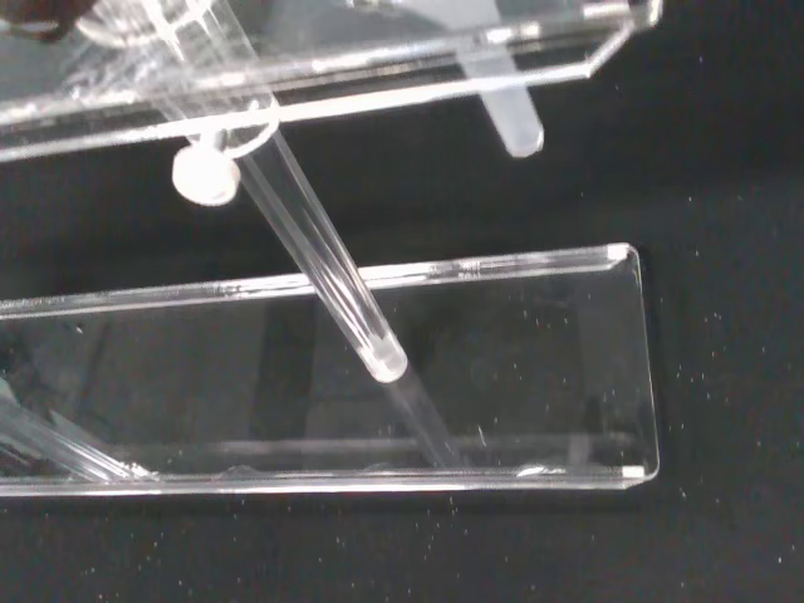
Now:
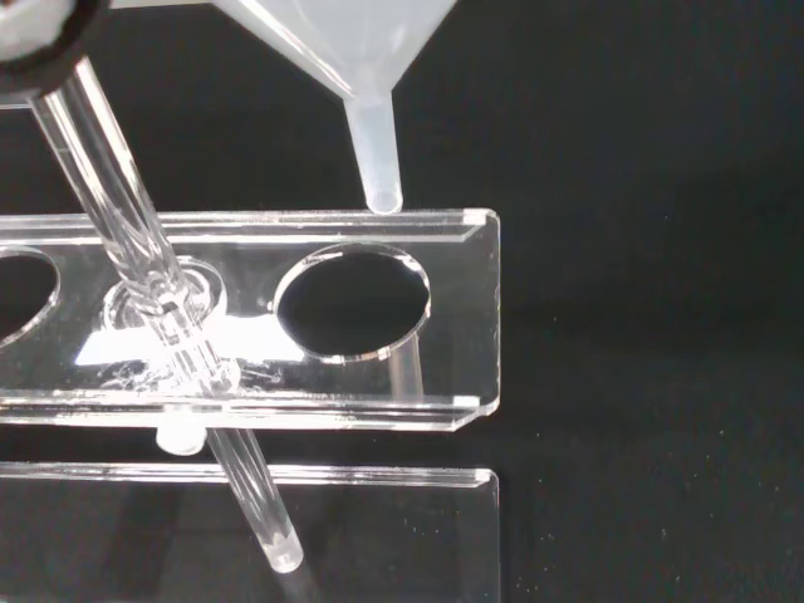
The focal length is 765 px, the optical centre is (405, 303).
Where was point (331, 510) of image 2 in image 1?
[435, 312]
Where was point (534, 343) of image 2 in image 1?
[673, 93]
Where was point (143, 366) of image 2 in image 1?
[116, 50]
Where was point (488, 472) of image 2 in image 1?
[624, 248]
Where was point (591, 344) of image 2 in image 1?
[749, 83]
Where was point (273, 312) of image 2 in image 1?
out of view
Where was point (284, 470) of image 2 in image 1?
[377, 273]
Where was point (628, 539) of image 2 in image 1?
out of view
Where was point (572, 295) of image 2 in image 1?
[719, 29]
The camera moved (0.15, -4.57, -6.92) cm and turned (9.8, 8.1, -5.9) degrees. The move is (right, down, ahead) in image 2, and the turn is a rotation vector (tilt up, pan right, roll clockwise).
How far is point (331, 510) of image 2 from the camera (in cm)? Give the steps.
In image 1: (435, 312)
Lens distortion: small
With the camera's turn undone = (435, 312) rotated by (-9.8, -8.1, 5.9) degrees = (318, 442)
Shift in y = 442 - 510 = -68 px
Pixels from centre = 442 - 303 = 139 px
Depth = (focal length · move down - pixels from centre · move ahead) / shift = (765 · (-4.57) - 139 · (-6.92)) / (-68) = (-3496.05 - (-961.88)) / (-68) = -2534.17 / (-68) = 37.3 cm
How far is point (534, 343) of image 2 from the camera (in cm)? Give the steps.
In image 1: (673, 93)
Lens distortion: small
With the camera's turn undone = (673, 93) rotated by (-9.8, -8.1, 5.9) degrees = (563, 255)
Shift in y = 255 - 343 = -88 px
Pixels from centre = 255 - 303 = -48 px
Depth = (focal length · move down - pixels from centre · move ahead) / shift = (765 · (-4.57) - (-48) · (-6.92)) / (-88) = (-3496.05 - 332.16) / (-88) = -3828.21 / (-88) = 43.5 cm
